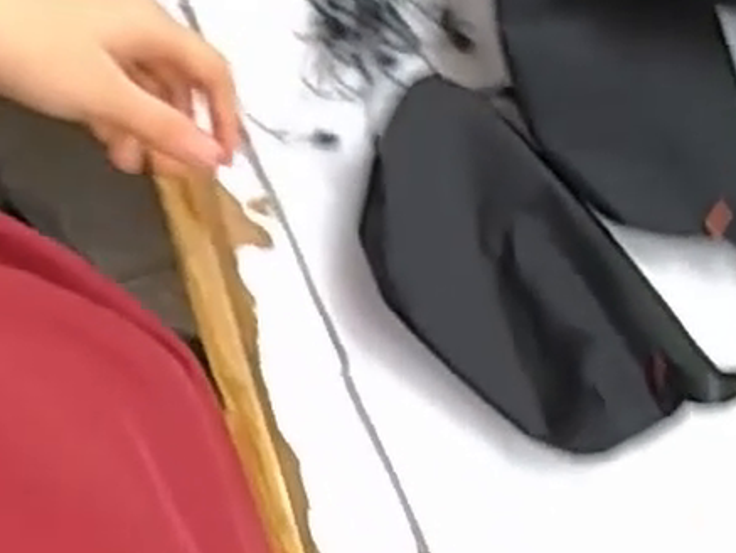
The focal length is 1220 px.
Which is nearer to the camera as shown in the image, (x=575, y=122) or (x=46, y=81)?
(x=46, y=81)

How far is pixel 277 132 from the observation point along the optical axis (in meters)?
0.59

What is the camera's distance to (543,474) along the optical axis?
21.75 inches

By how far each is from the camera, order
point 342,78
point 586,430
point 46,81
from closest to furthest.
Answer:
point 46,81, point 586,430, point 342,78

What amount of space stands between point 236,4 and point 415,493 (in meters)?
0.26

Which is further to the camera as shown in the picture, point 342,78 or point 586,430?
point 342,78

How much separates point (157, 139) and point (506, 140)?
15.3 centimetres

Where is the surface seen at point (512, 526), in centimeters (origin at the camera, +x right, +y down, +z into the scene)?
(6.6, 11.4, 55.3)

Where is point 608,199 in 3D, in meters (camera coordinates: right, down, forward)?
(0.110, -0.035, 0.552)

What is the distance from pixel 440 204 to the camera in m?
0.56

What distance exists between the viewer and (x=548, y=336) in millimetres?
533

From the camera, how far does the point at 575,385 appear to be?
516 mm

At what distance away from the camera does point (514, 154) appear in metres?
0.55

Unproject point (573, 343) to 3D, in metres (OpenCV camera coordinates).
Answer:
(0.089, 0.029, 0.525)

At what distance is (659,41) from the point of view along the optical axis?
1.814 feet

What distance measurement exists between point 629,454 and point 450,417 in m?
0.08

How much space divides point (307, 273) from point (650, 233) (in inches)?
6.43

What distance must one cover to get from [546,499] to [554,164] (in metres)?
0.15

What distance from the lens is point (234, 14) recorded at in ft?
2.02

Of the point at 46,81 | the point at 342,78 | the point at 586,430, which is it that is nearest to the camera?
the point at 46,81

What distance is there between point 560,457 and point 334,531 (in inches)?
4.22

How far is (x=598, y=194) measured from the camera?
550mm
